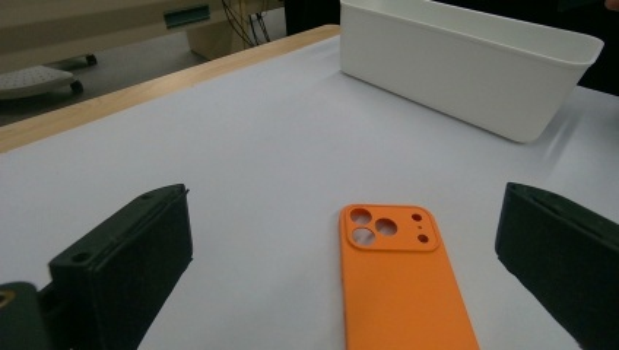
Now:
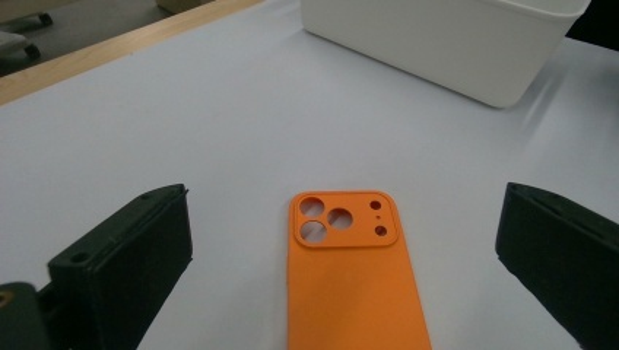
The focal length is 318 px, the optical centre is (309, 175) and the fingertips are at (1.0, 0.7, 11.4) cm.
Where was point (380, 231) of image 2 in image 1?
[422, 238]
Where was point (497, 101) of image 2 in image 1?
[519, 136]
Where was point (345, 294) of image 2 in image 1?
[395, 290]
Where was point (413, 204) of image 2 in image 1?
[449, 220]
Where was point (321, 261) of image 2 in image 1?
[372, 261]
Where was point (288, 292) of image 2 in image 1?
[344, 285]
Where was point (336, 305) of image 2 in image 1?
[387, 299]
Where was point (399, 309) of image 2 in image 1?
[444, 305]
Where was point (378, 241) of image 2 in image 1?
[422, 247]
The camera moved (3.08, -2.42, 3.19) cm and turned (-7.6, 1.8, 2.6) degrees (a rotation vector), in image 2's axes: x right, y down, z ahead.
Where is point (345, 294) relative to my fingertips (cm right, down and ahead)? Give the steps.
Match in image 1: (395, 290)
Lens distortion: small
Without the rotation = (395, 290) rotated by (7.6, -1.8, -2.6) degrees = (385, 240)
Disparity in y = 240 - 294 = -54 px
Pixels from centre = 240 - 175 = 65 px
Depth = (focal length * move down - pixels from centre * move ahead) / disparity = (318 * (-2.42) - 65 * 3.19) / (-54) = (-769.56 - 207.35) / (-54) = -976.91 / (-54) = 18.1 cm
Right of the camera = (x - centre x) * depth / focal length = (345 - 309) * 18.1 / 318 = 2.0 cm
Down from the camera = (y - centre y) * depth / focal length = (294 - 175) * 18.1 / 318 = 6.8 cm
From the fingertips = (right, down, depth) - fingertips = (2.0, 6.8, 18.1) - (1.0, 0.7, 11.4) = (1.0, 6.1, 6.7) cm
Between the fingers? no
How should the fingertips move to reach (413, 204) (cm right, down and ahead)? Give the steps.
Match in image 1: (449, 220)
Lens distortion: small
Without the rotation = (449, 220) rotated by (7.6, -1.8, -2.6) degrees = (437, 171)
Disparity in y = 171 - 204 = -33 px
Pixels from centre = 171 - 175 = -4 px
Depth = (focal length * move down - pixels from centre * move ahead) / disparity = (318 * (-2.42) - (-4) * 3.19) / (-33) = (-769.56 - (-12.76)) / (-33) = -756.8 / (-33) = 22.9 cm
Right of the camera = (x - centre x) * depth / focal length = (413 - 309) * 22.9 / 318 = 7.5 cm
Down from the camera = (y - centre y) * depth / focal length = (204 - 175) * 22.9 / 318 = 2.1 cm
From the fingertips = (right, down, depth) - fingertips = (7.5, 2.1, 22.9) - (1.0, 0.7, 11.4) = (6.5, 1.4, 11.5) cm
Between the fingers? no
